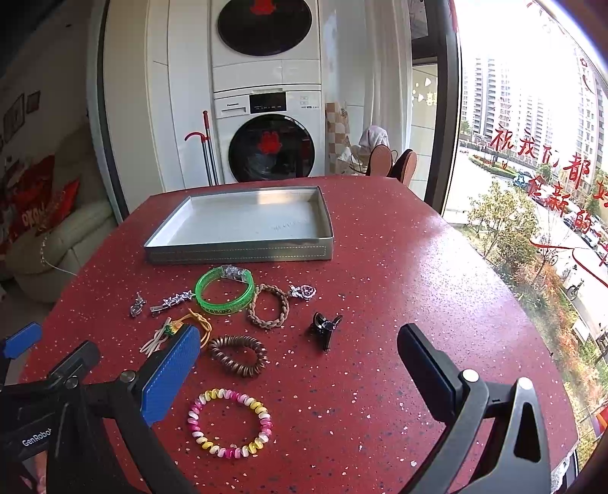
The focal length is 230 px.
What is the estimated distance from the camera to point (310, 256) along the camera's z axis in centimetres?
32.0

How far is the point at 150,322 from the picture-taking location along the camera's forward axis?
0.24 metres

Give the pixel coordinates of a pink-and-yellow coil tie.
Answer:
[230, 421]

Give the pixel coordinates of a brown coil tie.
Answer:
(237, 355)

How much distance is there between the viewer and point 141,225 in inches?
17.90

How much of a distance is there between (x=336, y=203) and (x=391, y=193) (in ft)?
0.52

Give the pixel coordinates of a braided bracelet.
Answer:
(268,306)

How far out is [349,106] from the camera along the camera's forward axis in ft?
3.91

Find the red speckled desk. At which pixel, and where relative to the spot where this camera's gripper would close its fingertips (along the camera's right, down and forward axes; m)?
[380, 247], offset (0.127, -0.055, 0.216)

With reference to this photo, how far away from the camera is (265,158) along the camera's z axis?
1.24 metres

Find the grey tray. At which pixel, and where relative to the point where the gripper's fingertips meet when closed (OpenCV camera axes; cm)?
(239,252), offset (-7.9, -4.6, 17.7)

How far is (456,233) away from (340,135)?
3.682ft

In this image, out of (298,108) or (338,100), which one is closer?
(298,108)

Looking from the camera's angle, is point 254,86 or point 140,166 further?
point 254,86

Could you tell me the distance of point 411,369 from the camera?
8.7 cm

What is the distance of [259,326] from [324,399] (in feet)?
0.33

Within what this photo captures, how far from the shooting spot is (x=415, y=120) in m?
1.10

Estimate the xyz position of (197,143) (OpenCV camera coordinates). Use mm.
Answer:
(-578, -669, 1140)

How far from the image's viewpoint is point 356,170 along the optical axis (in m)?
1.04

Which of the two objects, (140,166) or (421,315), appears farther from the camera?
(140,166)

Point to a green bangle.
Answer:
(224, 290)

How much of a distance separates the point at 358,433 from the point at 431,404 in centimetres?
11.3

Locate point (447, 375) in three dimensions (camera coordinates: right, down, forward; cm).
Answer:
(5.4, 4.1, 6.3)
